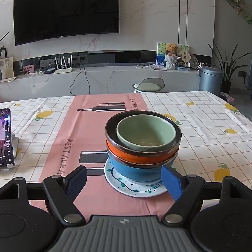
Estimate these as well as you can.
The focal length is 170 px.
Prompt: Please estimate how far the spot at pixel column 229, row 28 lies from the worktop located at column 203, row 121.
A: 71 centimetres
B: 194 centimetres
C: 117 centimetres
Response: B: 194 centimetres

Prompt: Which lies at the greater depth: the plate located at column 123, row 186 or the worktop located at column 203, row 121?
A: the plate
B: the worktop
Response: B: the worktop

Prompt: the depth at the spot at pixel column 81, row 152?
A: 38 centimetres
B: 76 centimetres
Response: A: 38 centimetres

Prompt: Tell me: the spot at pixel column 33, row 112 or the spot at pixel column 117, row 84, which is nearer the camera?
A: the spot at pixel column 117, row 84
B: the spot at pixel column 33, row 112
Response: B: the spot at pixel column 33, row 112

